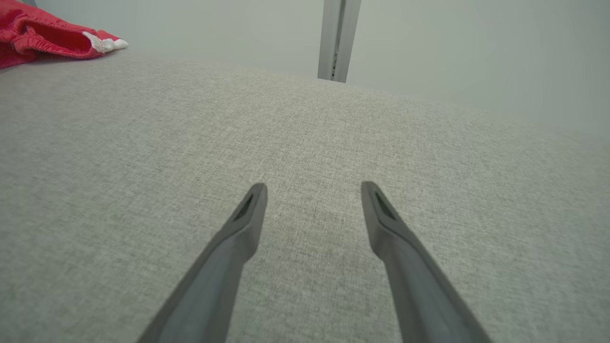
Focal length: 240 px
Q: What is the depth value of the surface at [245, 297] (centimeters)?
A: 9.5 centimetres
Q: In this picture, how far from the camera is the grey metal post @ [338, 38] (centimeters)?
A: 54.3 centimetres
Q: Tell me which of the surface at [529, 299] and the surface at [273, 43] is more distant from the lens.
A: the surface at [273, 43]
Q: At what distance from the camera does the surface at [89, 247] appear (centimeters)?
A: 10.5 centimetres
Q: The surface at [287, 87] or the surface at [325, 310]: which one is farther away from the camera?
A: the surface at [287, 87]
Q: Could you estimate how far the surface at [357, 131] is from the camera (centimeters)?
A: 19.2 centimetres
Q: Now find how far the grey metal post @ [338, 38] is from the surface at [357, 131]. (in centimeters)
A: 44.8 centimetres
